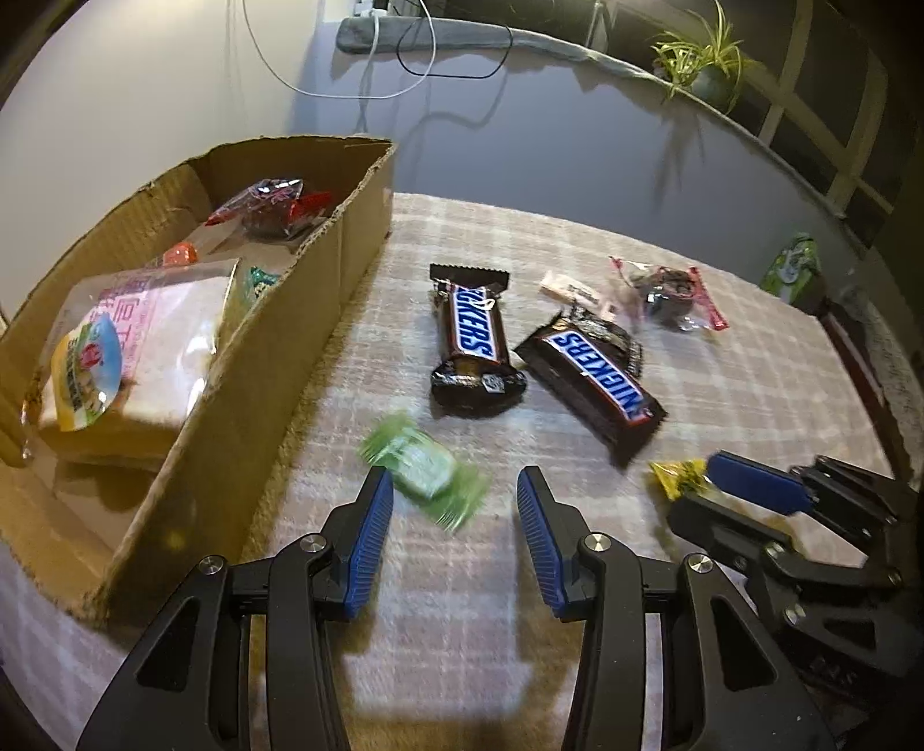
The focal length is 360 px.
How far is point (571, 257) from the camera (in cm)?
23.7
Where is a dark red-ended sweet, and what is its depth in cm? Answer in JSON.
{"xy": [271, 205], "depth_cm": 17.6}
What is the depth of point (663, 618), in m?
0.063
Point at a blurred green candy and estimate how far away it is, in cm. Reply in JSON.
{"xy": [424, 468], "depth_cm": 12.8}
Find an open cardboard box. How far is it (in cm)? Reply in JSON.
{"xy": [242, 370], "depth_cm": 8.0}
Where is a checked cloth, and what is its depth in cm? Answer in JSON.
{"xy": [751, 370], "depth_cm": 20.3}
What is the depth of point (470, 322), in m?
0.154
